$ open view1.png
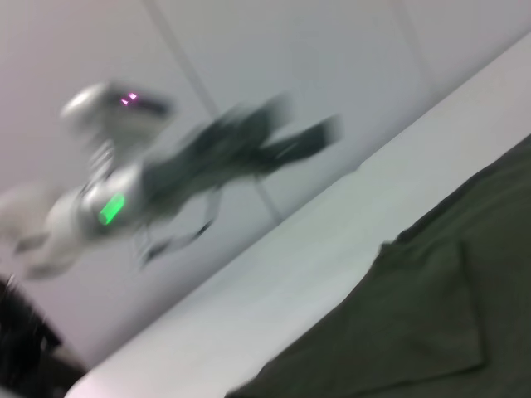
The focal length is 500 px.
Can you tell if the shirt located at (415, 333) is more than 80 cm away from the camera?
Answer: No.
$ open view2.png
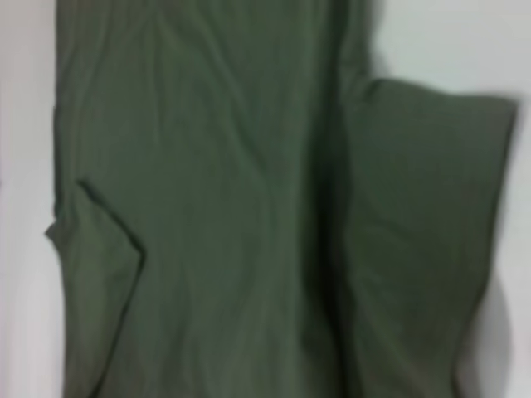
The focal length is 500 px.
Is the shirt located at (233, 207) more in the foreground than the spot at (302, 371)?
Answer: No.
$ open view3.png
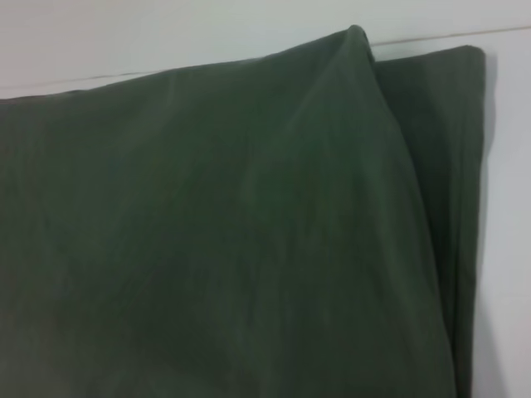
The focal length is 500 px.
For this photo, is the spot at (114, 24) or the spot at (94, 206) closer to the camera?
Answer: The spot at (94, 206).
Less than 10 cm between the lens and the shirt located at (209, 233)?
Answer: No.
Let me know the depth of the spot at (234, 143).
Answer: 29.0 cm.
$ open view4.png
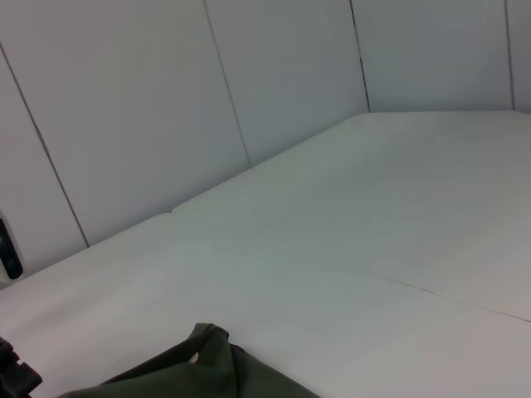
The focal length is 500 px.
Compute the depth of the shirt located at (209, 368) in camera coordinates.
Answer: 48.3 cm.
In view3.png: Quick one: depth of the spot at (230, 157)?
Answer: 28.7 cm.
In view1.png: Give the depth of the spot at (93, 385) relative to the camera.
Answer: 73.7 cm.
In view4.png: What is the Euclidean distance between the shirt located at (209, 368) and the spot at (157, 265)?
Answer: 30.2 cm.
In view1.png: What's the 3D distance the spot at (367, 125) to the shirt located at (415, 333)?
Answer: 54.4 cm.
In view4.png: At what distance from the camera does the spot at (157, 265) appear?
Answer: 75.7 cm.
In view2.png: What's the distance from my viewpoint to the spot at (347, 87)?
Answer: 29.1 cm.
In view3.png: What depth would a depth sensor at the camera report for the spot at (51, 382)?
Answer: 26.2 cm.
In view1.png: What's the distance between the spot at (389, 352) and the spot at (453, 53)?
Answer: 70.2 cm.
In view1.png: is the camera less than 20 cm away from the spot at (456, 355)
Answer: No.
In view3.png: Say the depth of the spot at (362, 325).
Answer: 21.5 cm.
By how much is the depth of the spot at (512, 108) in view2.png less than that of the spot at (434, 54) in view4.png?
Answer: 84.2 cm.
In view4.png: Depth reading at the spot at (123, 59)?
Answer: 90.4 cm.
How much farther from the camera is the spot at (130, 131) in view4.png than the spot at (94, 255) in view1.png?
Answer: 14.8 cm.
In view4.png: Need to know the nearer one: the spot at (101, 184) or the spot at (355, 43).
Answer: The spot at (101, 184).
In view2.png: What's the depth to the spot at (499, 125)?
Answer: 22.8 cm.
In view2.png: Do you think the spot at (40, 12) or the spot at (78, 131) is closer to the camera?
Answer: The spot at (78, 131).
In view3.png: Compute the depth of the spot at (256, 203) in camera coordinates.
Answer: 26.2 cm.
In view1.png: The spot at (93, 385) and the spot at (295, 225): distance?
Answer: 38.5 cm.
